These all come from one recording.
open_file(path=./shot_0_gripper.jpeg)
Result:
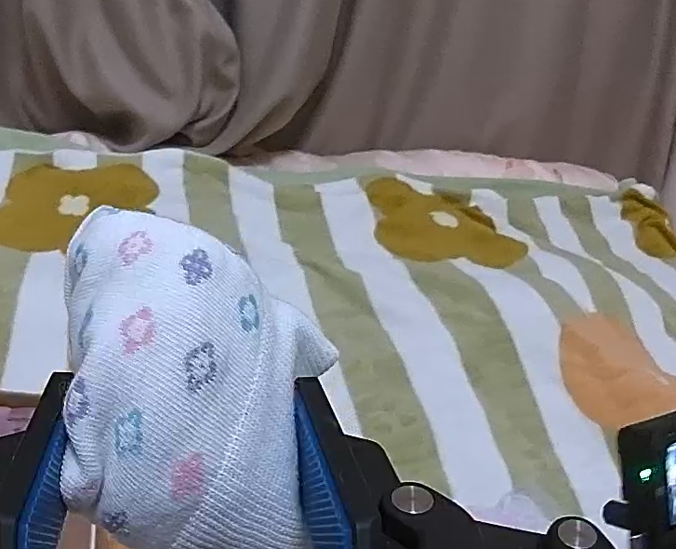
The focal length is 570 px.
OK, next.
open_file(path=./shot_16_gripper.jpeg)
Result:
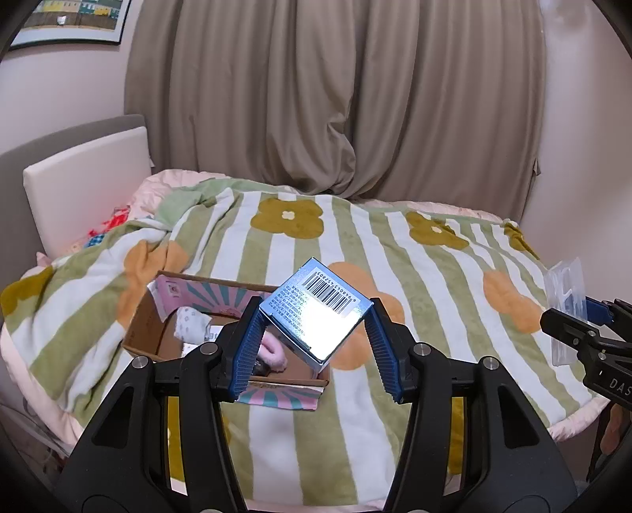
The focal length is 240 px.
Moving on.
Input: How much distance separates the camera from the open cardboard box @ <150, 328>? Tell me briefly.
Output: Roughly 336 millimeters from the viewpoint.
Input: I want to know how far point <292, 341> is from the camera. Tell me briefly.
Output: Around 91 millimeters.
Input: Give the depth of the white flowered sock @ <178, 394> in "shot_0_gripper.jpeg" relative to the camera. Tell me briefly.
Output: 92 millimeters from the camera.
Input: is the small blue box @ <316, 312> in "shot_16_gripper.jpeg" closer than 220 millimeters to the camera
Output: yes
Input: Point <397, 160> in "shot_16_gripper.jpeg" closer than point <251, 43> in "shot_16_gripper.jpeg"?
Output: no
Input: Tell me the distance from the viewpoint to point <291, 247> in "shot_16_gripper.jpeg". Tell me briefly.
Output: It's about 675 millimeters away.
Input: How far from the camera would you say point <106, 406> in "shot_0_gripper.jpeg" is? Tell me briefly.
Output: The depth is 89 millimeters.
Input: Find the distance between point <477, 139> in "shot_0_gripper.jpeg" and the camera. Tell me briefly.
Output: About 1207 millimeters from the camera.
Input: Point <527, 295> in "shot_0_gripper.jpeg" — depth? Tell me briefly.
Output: 686 millimeters or so.
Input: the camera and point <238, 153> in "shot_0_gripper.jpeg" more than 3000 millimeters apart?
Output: no
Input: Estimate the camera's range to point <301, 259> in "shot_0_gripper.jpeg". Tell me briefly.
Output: About 756 millimeters from the camera.
